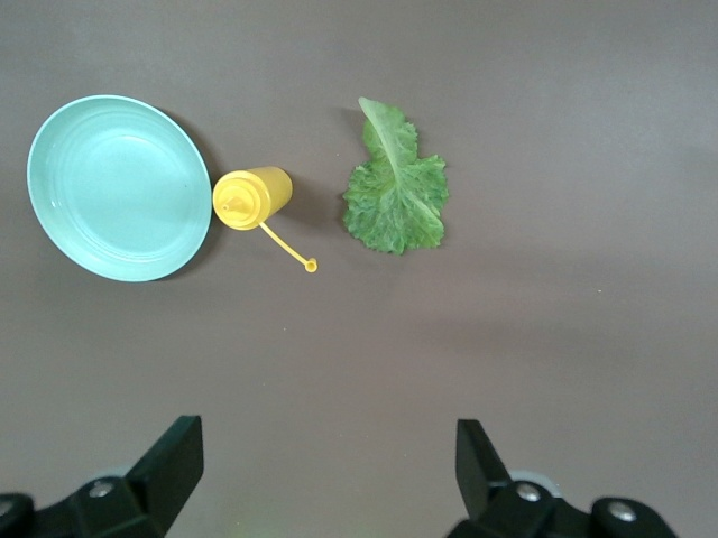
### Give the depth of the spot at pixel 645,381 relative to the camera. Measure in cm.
54.7

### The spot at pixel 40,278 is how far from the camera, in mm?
519

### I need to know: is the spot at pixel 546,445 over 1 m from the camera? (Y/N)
N.

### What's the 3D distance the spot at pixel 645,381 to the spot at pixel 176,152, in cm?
62.6

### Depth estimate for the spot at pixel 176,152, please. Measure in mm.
465

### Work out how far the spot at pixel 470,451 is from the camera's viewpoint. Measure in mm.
127

